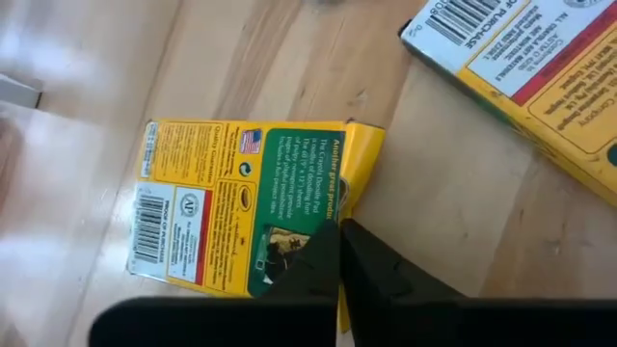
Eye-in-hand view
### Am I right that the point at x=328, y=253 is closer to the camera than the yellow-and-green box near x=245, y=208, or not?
Yes.

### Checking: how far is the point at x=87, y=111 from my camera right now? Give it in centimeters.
Approximately 20.8 centimeters.

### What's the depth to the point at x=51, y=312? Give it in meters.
Approximately 0.200 meters.

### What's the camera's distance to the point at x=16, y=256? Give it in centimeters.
Approximately 23.2 centimeters.

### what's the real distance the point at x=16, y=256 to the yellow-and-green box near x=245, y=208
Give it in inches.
Approximately 9.2 inches.

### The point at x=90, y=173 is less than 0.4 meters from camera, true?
Yes.

